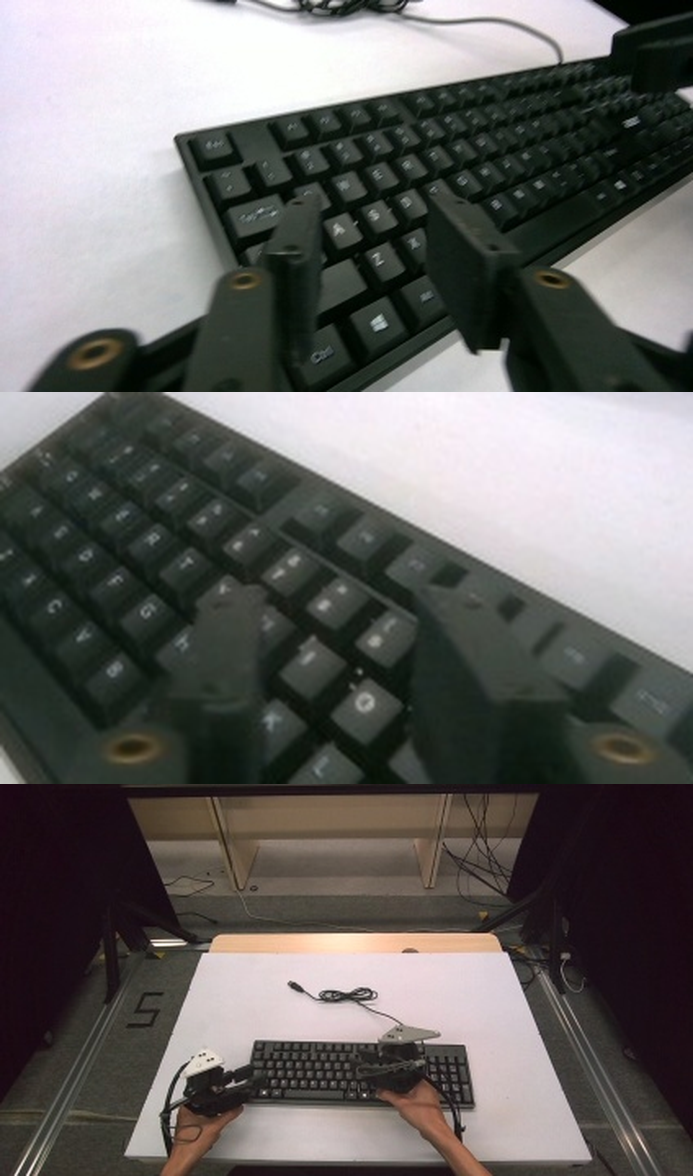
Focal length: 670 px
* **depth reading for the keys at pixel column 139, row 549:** 0.211 metres.
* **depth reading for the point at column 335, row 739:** 0.162 metres.
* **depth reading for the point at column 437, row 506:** 0.223 metres.
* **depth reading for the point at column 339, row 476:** 0.240 metres.
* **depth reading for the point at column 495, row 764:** 0.075 metres.
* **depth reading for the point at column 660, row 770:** 0.069 metres.
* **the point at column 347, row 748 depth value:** 0.159 metres.
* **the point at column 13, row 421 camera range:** 0.304 metres.
